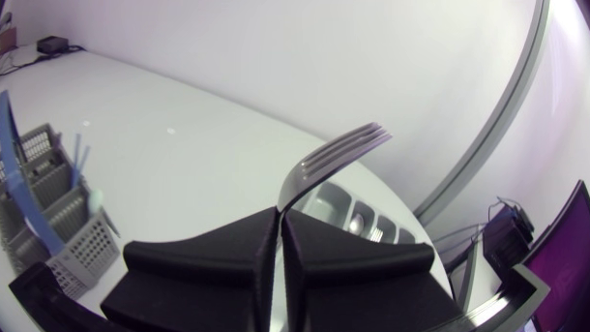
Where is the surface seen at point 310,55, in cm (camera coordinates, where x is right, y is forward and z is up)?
(5.2, 60.2, 33.0)

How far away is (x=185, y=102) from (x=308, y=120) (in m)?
0.404

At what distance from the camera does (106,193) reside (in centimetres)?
27.8

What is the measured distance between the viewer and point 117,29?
0.520 metres

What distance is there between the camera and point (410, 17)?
0.490 m

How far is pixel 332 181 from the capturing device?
48.1 cm

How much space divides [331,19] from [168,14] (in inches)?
21.09

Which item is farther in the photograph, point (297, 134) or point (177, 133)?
point (297, 134)

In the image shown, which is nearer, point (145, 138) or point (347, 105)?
point (145, 138)

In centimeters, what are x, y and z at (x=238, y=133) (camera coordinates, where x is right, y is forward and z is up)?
(-15.2, 57.4, 8.8)

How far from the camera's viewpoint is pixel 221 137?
52.6cm

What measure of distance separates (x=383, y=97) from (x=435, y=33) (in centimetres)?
29.9

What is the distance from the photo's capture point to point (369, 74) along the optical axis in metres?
0.619

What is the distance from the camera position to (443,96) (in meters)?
0.625

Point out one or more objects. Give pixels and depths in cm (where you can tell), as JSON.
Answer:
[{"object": "basket", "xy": [40, 184]}, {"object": "organizer", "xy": [354, 218]}, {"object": "fork", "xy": [331, 156], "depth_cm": 8.8}]

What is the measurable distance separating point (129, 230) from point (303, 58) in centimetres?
62.2

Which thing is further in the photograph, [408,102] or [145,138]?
[408,102]

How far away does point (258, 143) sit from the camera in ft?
1.887
